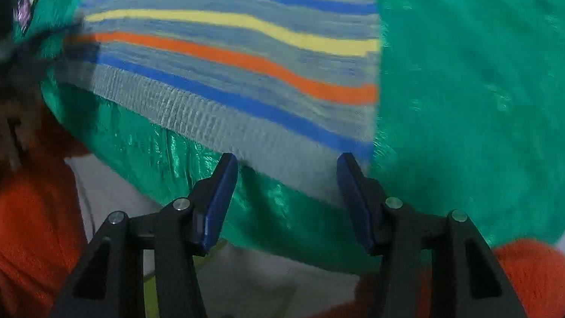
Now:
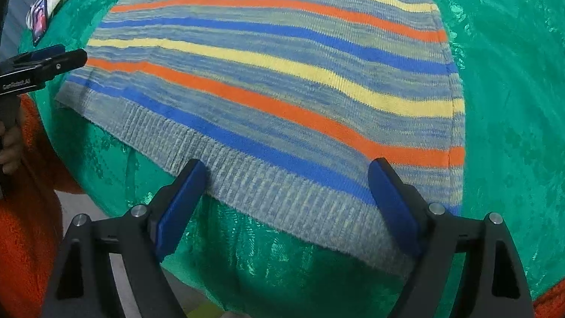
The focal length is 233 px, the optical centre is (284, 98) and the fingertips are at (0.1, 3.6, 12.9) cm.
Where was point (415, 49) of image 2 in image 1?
out of view
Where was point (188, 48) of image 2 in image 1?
[148, 14]
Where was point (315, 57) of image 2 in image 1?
[246, 7]
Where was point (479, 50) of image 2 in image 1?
out of view
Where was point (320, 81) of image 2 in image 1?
[247, 26]
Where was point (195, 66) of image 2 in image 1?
[154, 29]
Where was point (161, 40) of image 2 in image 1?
[128, 10]
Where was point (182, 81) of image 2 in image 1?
[145, 43]
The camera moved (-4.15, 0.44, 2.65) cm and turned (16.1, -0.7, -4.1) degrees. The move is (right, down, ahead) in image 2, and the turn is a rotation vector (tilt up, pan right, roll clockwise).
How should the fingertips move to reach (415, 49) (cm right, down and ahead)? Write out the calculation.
Match in image 1: out of view, so can't triangulate
Estimated depth ~ 12.8 cm
Right of the camera ~ 8.3 cm
Down from the camera ~ -3.1 cm
From the fingertips = (right, down, depth) - fingertips = (8.3, -3.1, 12.8) - (0.1, 3.6, 12.9) = (8.2, -6.7, -0.1) cm
Would the fingertips close on that exact spot? no
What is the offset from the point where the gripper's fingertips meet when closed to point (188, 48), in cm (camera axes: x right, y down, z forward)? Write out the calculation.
Match in image 1: (148, 14)
Lens distortion: too large to triangulate
Estimated depth ~ 15.9 cm
Right of the camera ~ -7.2 cm
Down from the camera ~ -3.7 cm
From the fingertips = (right, down, depth) - fingertips = (-7.2, -3.7, 15.9) - (0.1, 3.6, 12.9) = (-7.3, -7.3, 3.0) cm
Would the fingertips close on that exact spot? no
